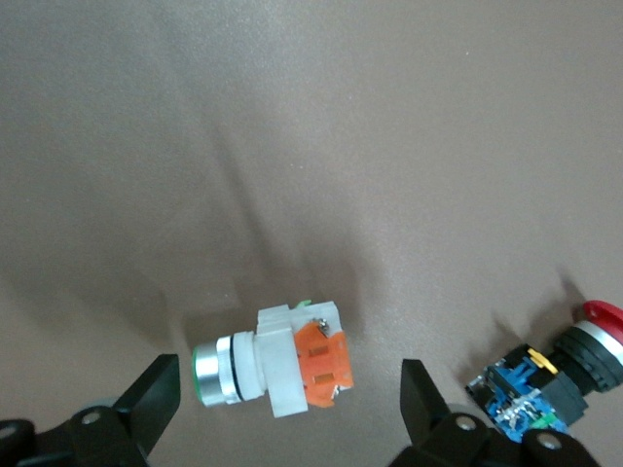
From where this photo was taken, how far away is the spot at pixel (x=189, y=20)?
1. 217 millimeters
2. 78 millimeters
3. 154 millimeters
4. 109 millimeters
3. 154 millimeters

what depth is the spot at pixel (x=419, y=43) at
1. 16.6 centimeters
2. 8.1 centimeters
1. 16.6 centimeters

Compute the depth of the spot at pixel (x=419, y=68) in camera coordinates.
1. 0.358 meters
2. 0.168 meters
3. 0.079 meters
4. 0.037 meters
2. 0.168 meters

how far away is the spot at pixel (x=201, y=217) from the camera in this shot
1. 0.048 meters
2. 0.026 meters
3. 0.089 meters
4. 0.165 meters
4. 0.165 meters

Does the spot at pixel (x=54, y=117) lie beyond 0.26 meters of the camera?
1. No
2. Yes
1. No

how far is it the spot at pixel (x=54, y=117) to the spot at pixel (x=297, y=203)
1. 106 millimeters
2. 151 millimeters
1. 106 millimeters

